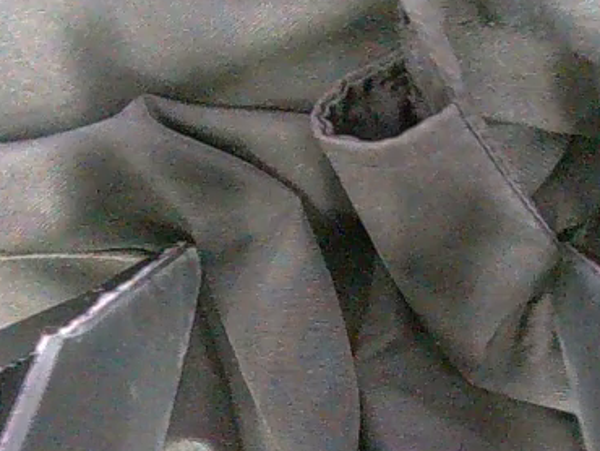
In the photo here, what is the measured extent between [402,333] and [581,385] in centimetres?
3.6

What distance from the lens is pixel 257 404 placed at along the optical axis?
0.120m

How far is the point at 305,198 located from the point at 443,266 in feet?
0.097

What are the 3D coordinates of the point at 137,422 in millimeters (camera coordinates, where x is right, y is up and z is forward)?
(-26, -32, 110)

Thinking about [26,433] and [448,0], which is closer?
[26,433]

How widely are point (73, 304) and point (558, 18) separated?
9.3 cm

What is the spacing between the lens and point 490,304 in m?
0.119

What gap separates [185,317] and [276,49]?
5.6 centimetres

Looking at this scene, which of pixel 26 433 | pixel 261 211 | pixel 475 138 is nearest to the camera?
pixel 26 433

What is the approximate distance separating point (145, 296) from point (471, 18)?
7.5cm

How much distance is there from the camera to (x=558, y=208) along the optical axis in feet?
0.400

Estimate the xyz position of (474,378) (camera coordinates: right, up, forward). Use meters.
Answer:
(0.035, -0.031, 0.127)

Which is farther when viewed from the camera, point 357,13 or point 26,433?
point 357,13

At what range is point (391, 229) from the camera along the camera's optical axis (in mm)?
115

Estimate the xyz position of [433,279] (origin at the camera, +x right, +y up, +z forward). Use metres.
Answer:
(0.026, -0.010, 0.120)

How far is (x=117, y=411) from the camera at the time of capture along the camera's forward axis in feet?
0.335

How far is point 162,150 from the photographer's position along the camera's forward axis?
0.379 ft

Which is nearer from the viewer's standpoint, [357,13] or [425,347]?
[357,13]

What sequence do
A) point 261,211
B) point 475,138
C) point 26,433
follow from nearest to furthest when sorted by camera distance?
point 26,433 < point 475,138 < point 261,211

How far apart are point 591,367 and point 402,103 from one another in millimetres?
57

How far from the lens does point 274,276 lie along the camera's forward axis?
12.2 centimetres

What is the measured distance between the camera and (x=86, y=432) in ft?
0.304

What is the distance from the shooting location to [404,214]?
11.2cm
